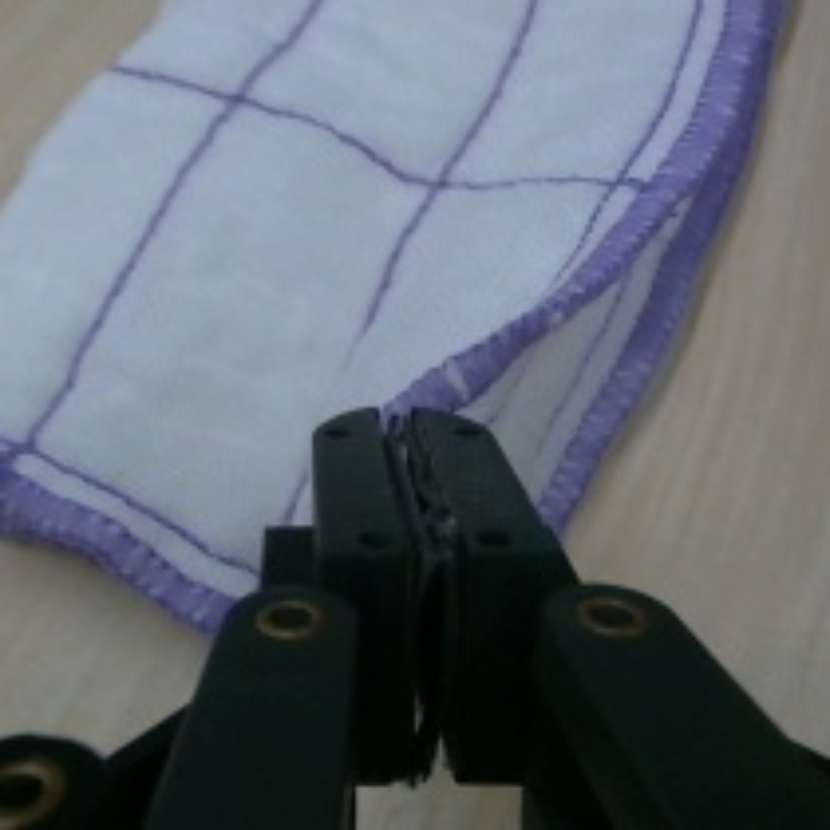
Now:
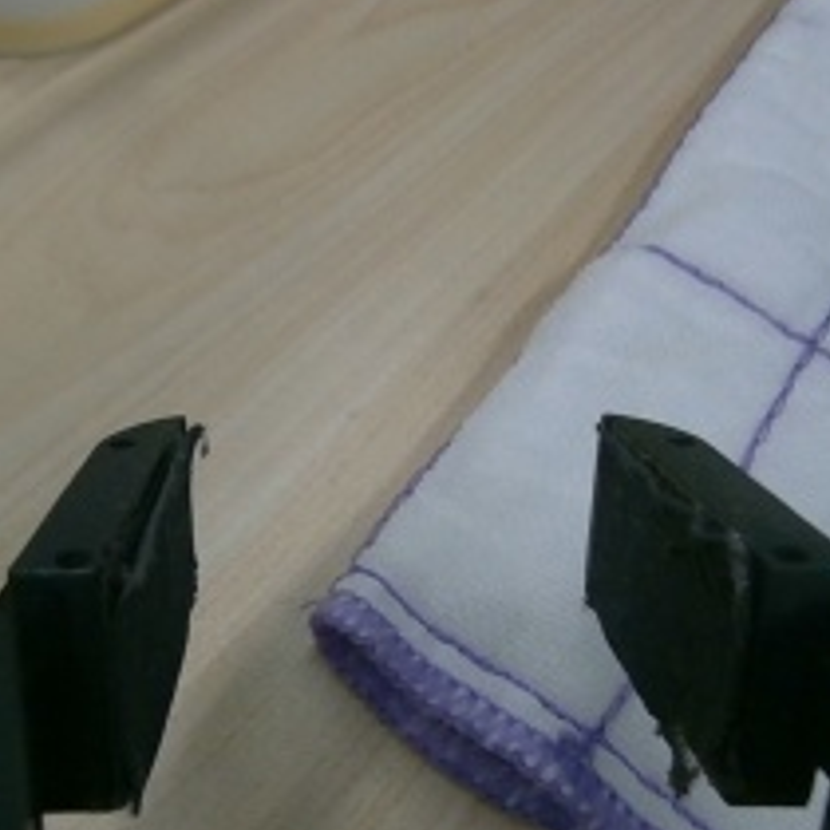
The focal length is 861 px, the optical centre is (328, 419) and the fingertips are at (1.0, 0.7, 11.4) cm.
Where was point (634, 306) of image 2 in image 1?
[90, 117]
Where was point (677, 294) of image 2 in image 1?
[127, 97]
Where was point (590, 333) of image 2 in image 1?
[55, 150]
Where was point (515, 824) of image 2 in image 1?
[19, 547]
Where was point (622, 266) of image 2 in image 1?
[86, 91]
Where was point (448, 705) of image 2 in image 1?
out of view
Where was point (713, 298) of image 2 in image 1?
[156, 90]
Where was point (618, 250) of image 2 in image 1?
[89, 81]
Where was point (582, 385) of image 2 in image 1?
[44, 191]
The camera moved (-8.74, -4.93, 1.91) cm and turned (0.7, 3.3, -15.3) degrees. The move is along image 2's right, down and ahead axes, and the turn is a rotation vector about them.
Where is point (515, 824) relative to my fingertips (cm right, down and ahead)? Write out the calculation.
Same point in image 1: (19, 547)
Lens distortion: small
With the camera's turn undone = (19, 547) rotated by (-0.7, -3.3, 15.3) degrees = (-63, 466)
Shift in x = -63 - 515 = -578 px
Pixels from centre = -63 - 328 = -391 px
Depth = (focal length * move right - pixels from centre * move ahead) / shift = (861 * (-8.74) - (-391) * 1.91) / (-578) = (-7525.14 - (-746.81)) / (-578) = -6778.33 / (-578) = 11.7 cm
Right of the camera = (x - centre x) * depth / focal length = (515 - 328) * 11.7 / 861 = 2.5 cm
Down from the camera = (y - centre y) * depth / focal length = (824 - 419) * 11.7 / 861 = 5.5 cm
From the fingertips = (right, down, depth) - fingertips = (2.5, 5.5, 11.7) - (1.0, 0.7, 11.4) = (1.5, 4.8, 0.3) cm
Would closing now pinch that exact spot? no
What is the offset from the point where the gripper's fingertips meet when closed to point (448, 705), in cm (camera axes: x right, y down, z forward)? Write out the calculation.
Same point in image 1: out of view, so can't triangulate
Estimated depth ~ 12.2 cm
Right of the camera = (x - centre x) * depth / focal length = (448 - 328) * 12.2 / 861 = 1.7 cm
Down from the camera = (y - centre y) * depth / focal length = (705 - 419) * 12.2 / 861 = 4.1 cm
From the fingertips = (right, down, depth) - fingertips = (1.7, 4.1, 12.2) - (1.0, 0.7, 11.4) = (0.7, 3.4, 0.8) cm
Would closing now pinch that exact spot? no
